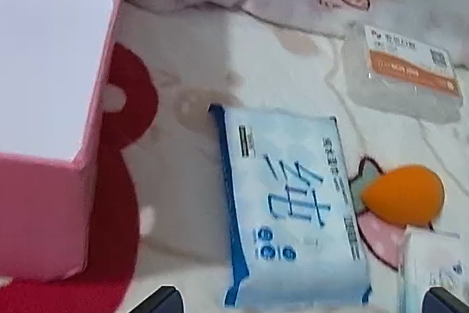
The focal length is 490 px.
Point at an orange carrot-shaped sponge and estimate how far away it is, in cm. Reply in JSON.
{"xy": [408, 195], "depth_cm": 28.7}
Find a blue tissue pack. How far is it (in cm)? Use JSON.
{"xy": [299, 251], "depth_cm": 24.7}
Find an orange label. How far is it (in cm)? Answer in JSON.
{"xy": [389, 66], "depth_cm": 33.4}
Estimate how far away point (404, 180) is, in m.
0.289
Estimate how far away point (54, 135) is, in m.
0.246
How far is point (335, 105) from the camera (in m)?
0.339
